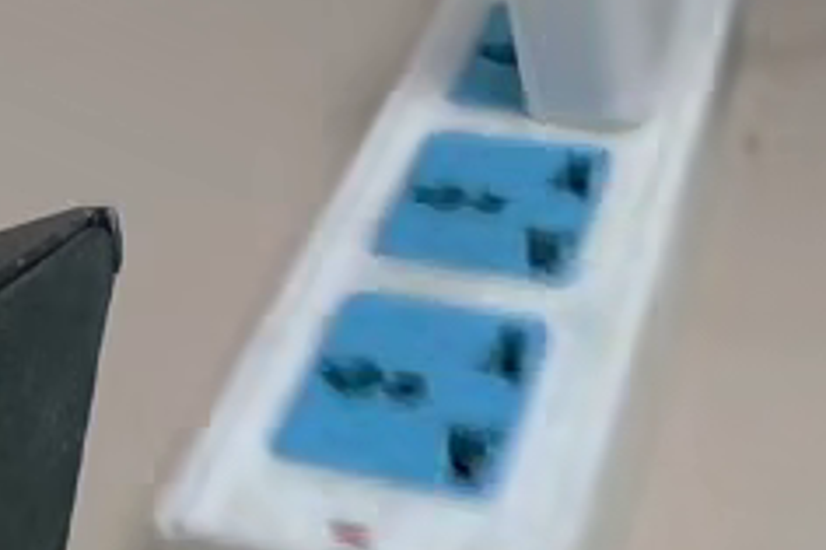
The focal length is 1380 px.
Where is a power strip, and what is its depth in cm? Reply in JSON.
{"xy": [383, 523], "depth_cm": 19.0}
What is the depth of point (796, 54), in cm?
31.2
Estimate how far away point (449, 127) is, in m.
0.25
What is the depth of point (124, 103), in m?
0.32
